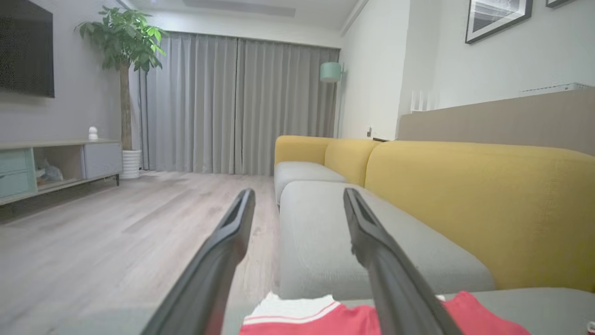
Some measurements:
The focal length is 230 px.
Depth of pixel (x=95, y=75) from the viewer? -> about 2.387 m
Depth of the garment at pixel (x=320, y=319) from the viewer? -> about 0.347 m
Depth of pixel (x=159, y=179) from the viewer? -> about 2.854 m
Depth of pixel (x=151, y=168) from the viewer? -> about 3.421 m
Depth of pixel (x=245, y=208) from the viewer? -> about 0.092 m
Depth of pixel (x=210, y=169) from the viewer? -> about 3.534 m
